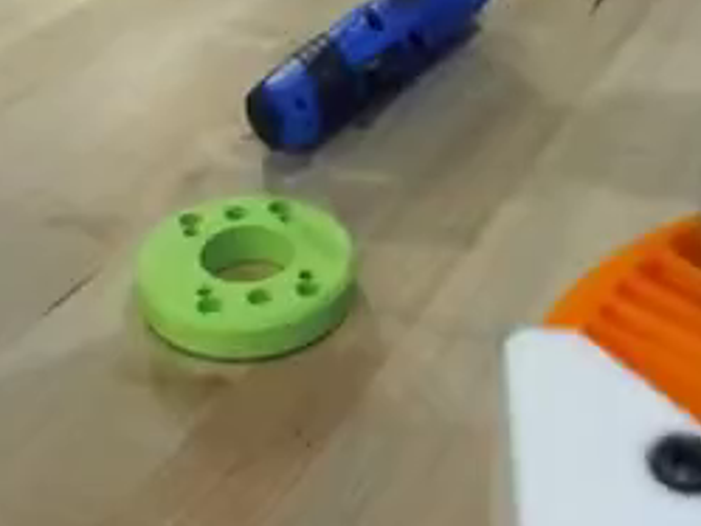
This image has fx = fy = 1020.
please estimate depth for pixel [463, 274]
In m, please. about 0.447 m
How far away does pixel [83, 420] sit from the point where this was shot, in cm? about 39.0 cm
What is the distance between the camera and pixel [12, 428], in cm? about 38.7 cm
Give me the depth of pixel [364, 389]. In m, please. about 0.395 m
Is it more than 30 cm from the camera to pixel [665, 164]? yes
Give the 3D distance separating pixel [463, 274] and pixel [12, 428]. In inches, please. about 7.4 in
